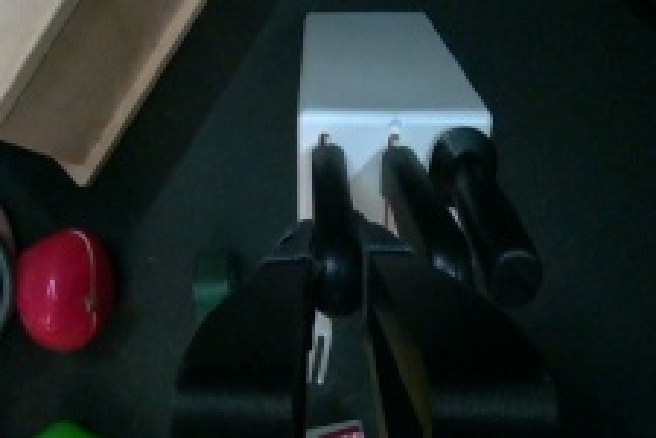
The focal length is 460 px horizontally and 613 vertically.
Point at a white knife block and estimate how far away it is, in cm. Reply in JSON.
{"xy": [389, 71], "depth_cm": 22.0}
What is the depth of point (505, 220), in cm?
14.2
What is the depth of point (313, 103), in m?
0.188
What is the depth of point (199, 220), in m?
0.324
